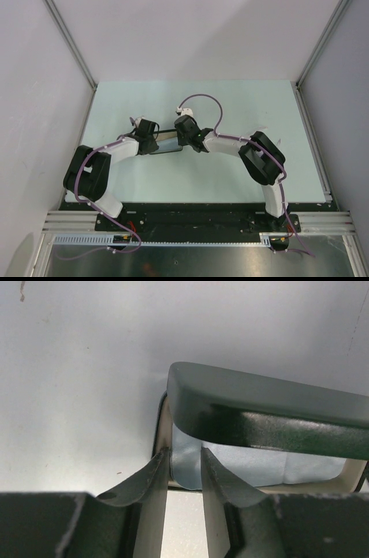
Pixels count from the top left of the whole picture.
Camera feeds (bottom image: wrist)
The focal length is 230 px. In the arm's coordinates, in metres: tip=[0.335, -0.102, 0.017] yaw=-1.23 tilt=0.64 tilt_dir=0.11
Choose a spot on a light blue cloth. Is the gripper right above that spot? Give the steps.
Light blue cloth: at (259, 466)
Where the gripper would land: (183, 446)
Offset right in the image: about 0.057 m
Offset up in the image: about -0.020 m
Image right, in the arm's axes = (cos(yaw), sin(yaw)) = (cos(-1.23), sin(-1.23)) = (0.334, -0.942)
Image up, in the arm's axes = (-sin(yaw), cos(yaw)) = (0.942, 0.334)
Move = offset right * image right + offset up * image up = 0.057 * (0.334, -0.942) + (-0.020) * (0.942, 0.334) = (0.000, -0.060) m
New position = tip + move = (0.335, -0.102) + (0.000, -0.060) = (0.335, -0.162) m
Distance to move = sqrt(0.000^2 + (-0.060)^2) = 0.060 m
Lined up (within 0.02 m)? 0.060 >= 0.02, so no
